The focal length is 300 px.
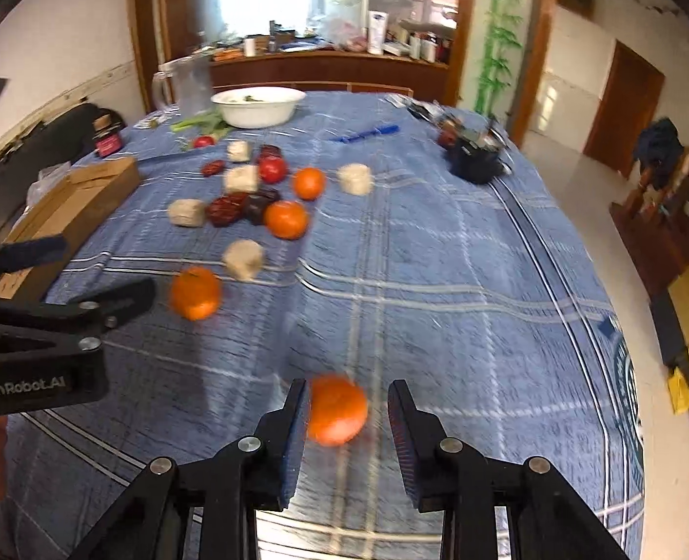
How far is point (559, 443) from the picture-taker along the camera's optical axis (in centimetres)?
11.6

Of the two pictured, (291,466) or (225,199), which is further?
(225,199)

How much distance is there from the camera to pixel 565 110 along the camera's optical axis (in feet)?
8.968

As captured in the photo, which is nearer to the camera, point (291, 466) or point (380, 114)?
point (291, 466)

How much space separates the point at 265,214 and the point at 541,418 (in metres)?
0.251

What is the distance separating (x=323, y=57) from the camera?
2.592 ft

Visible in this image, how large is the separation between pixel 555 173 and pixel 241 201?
10.183 ft

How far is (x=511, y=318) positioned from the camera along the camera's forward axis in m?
0.181

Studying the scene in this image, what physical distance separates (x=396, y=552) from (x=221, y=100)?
0.575m

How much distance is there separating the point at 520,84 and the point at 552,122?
3507 mm

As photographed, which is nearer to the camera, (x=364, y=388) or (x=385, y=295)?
(x=364, y=388)

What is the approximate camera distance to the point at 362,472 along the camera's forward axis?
0.404 feet

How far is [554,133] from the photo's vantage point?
119.33 inches

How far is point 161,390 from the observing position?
0.148 meters

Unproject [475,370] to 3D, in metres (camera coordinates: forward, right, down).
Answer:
(0.160, 0.078, 0.052)

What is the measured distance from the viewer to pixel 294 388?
0.104m

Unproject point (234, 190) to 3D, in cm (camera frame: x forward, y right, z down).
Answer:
(26.6, -10.5, -8.8)

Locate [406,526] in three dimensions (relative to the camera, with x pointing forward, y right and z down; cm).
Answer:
(10.3, 2.9, 11.5)

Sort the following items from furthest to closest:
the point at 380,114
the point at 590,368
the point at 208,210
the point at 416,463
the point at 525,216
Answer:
1. the point at 380,114
2. the point at 525,216
3. the point at 208,210
4. the point at 590,368
5. the point at 416,463

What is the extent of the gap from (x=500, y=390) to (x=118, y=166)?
19.39 inches

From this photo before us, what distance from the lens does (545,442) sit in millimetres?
120

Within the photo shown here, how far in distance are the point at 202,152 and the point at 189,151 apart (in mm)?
20

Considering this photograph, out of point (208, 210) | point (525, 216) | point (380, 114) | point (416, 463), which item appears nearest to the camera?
point (416, 463)
